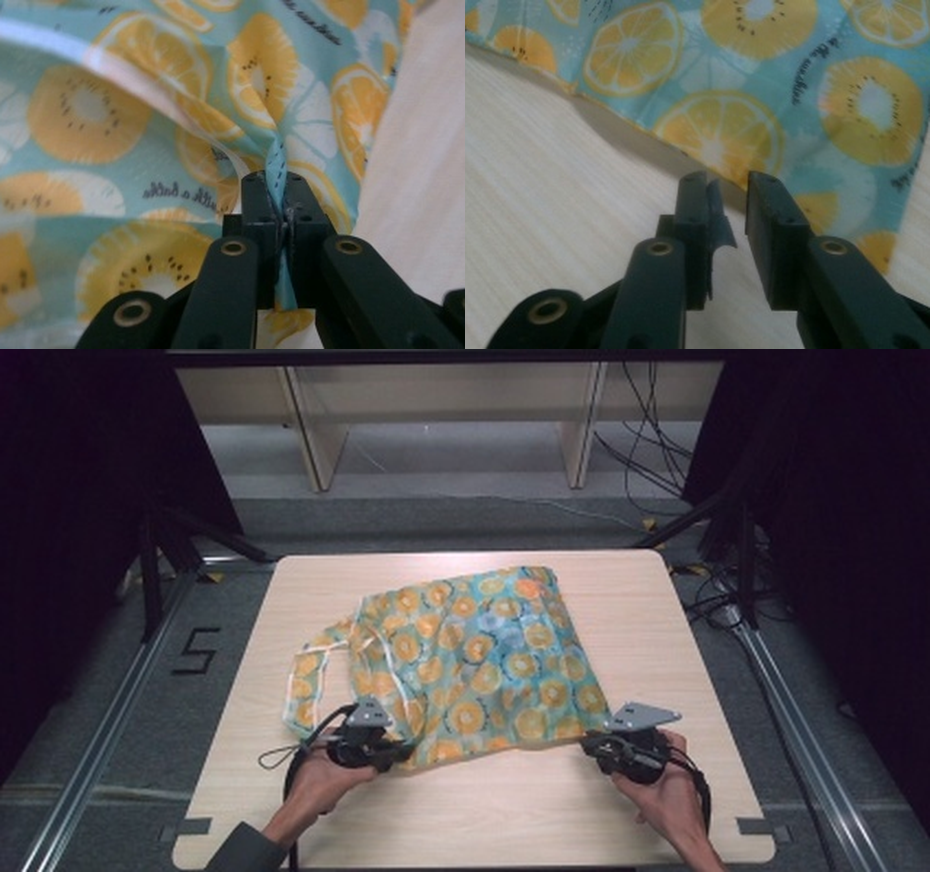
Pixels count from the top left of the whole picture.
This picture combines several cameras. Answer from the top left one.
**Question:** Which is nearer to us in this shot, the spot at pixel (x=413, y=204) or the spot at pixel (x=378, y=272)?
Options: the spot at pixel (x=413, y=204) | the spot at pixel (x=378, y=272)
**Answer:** the spot at pixel (x=378, y=272)

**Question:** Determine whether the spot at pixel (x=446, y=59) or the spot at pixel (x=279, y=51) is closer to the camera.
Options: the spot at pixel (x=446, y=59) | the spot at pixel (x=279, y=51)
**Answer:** the spot at pixel (x=279, y=51)

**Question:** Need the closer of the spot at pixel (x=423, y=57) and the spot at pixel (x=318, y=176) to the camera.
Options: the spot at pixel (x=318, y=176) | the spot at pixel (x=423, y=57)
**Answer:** the spot at pixel (x=318, y=176)

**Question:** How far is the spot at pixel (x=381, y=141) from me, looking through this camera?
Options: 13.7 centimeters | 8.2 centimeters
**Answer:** 13.7 centimeters

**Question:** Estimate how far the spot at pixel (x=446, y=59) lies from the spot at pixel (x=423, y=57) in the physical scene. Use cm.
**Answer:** 1.4 centimeters

